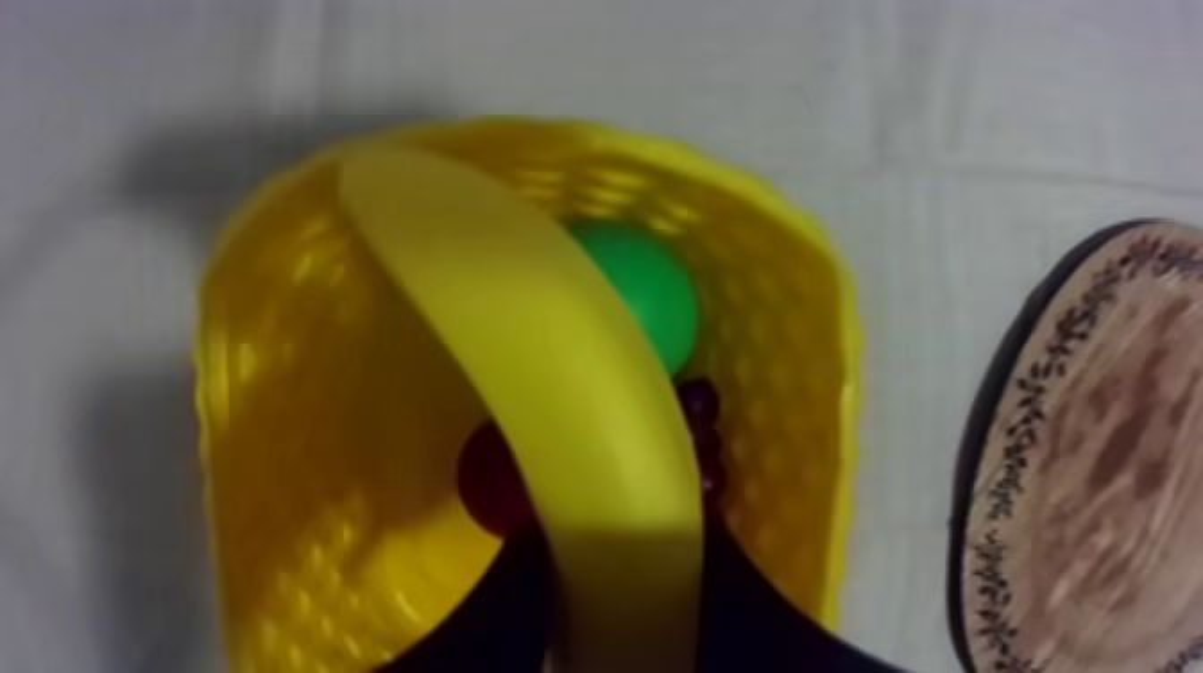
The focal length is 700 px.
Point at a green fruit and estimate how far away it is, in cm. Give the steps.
Position in the image: (645, 287)
Endpoints: (609, 223), (694, 345)
Size in the image = √((694 − 609)² + (345 − 223)²) = 149 px
Real size ≈ 5.2 cm
Depth = focal length × real size ÷ size in the image = 700 × 5.2 ÷ 149 = 24.4 cm
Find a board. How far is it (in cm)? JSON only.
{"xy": [1092, 468], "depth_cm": 30.3}
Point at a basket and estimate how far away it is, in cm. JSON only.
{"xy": [269, 358], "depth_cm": 19.0}
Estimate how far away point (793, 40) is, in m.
0.29
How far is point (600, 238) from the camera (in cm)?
23.3
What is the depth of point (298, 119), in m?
0.28
